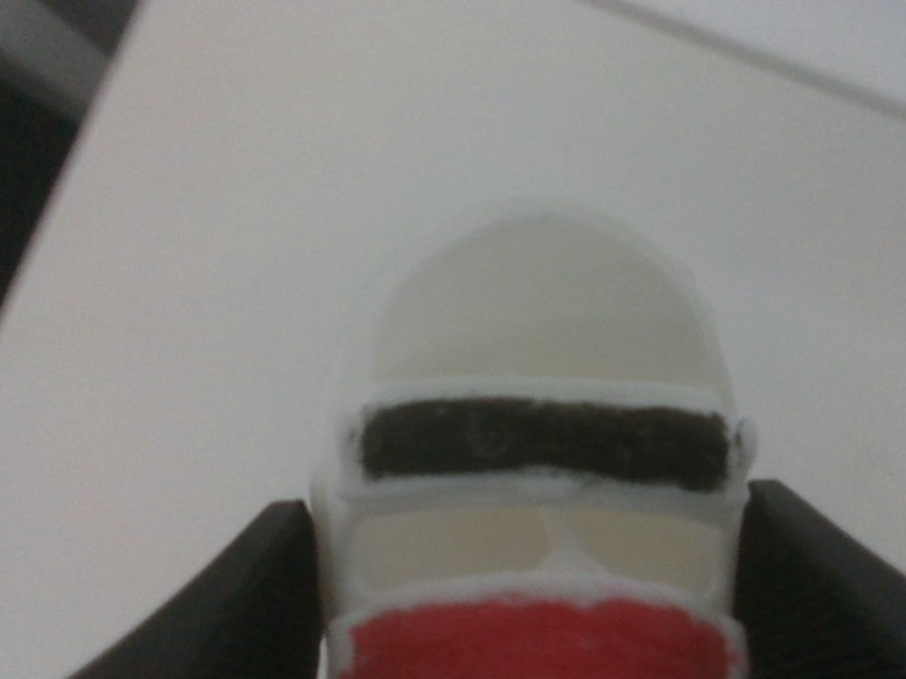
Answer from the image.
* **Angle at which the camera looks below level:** 83°
